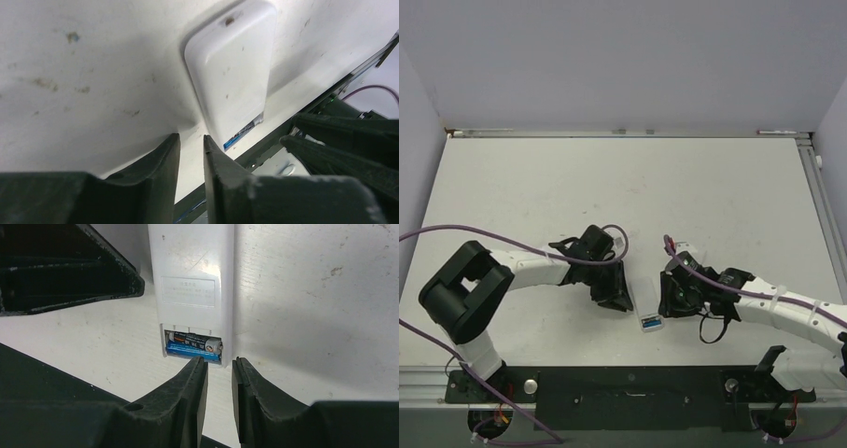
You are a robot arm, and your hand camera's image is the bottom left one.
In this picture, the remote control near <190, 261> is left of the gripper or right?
To line up with the remote control near <190, 261>, the gripper must shift left.
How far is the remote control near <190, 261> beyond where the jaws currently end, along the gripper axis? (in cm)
The forward offset of the remote control near <190, 261> from the gripper's fingertips along the approach axis is 4.9 centimeters.
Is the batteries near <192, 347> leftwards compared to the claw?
Yes.
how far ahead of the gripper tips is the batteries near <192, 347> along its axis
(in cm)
The batteries near <192, 347> lies ahead of the gripper tips, along the gripper axis, by 2.5 centimeters.
